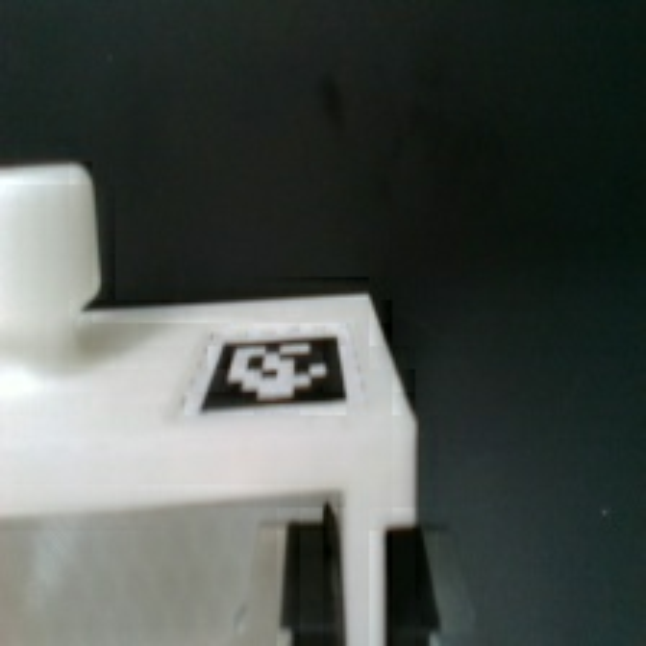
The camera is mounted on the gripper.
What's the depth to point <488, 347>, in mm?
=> 103 mm
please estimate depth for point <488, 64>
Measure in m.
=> 0.095 m
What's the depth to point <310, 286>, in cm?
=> 10.2 cm
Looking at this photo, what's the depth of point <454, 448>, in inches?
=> 4.2 in
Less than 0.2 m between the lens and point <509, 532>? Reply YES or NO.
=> YES
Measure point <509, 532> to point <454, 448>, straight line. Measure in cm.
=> 1.8 cm
